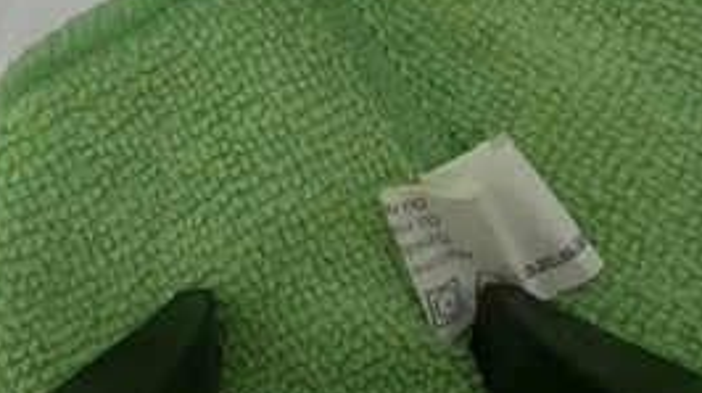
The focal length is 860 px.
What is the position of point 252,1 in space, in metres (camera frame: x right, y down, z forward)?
(-0.014, -0.027, 0.117)

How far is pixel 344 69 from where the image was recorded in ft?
0.38

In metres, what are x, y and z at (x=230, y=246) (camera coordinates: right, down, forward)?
(-0.016, 0.006, 0.109)

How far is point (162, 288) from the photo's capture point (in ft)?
0.35

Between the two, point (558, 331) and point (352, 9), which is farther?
point (352, 9)

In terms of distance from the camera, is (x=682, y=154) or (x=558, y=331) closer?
(x=558, y=331)

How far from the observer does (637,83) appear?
0.383 feet

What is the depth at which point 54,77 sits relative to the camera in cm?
11.3

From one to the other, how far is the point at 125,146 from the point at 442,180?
42 millimetres

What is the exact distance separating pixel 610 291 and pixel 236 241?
4.8cm

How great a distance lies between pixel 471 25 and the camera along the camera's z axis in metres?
0.12

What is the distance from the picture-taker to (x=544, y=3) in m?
0.12

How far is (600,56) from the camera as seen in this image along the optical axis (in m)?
0.12

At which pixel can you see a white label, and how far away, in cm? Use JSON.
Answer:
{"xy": [489, 241], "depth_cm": 11.0}

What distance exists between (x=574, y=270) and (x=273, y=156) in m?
0.04

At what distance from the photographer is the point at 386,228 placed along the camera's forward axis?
4.39 inches

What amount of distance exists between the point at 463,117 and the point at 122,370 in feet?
0.19
